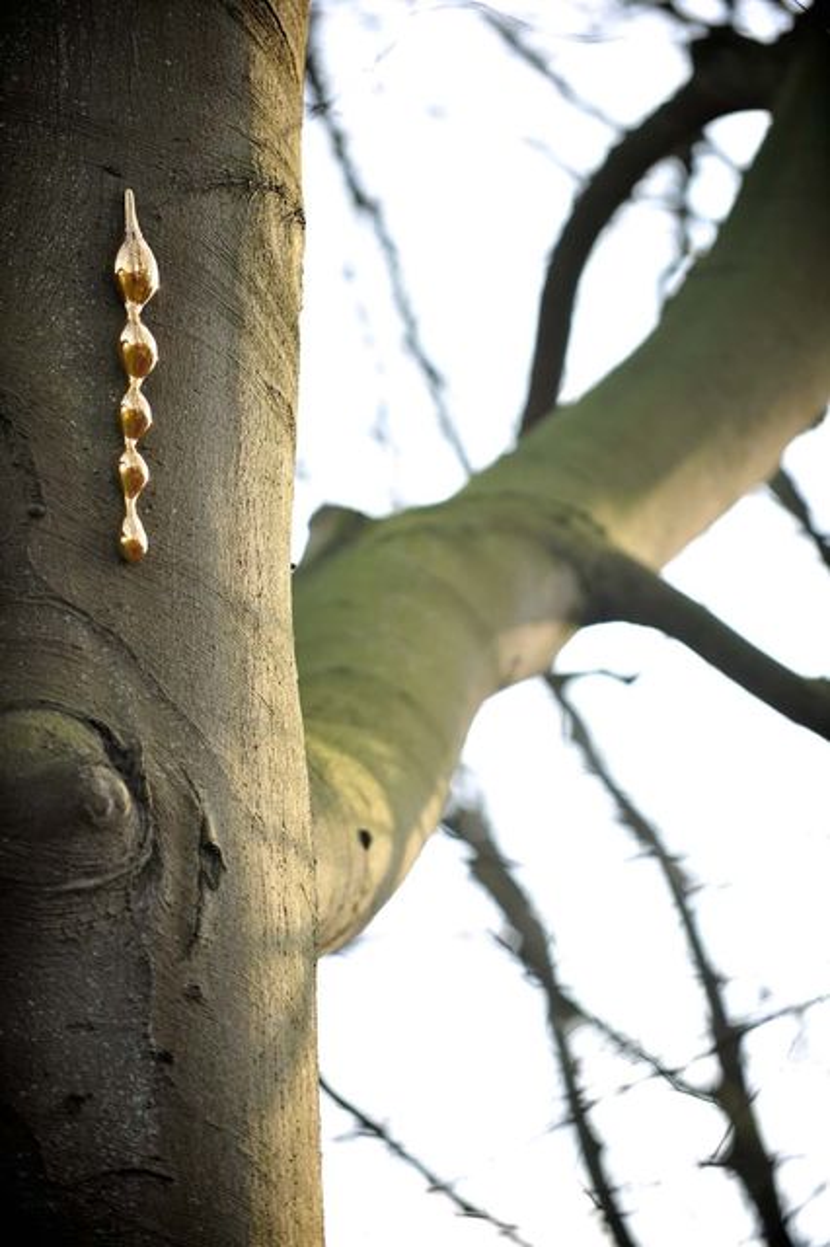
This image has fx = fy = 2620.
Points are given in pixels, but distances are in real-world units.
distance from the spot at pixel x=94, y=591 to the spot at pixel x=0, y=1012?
22 cm
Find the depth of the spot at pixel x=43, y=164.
142 cm
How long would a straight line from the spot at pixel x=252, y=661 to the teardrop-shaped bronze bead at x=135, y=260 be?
23 cm
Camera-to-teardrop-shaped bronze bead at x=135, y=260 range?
141 cm
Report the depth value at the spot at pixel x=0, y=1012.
125 cm
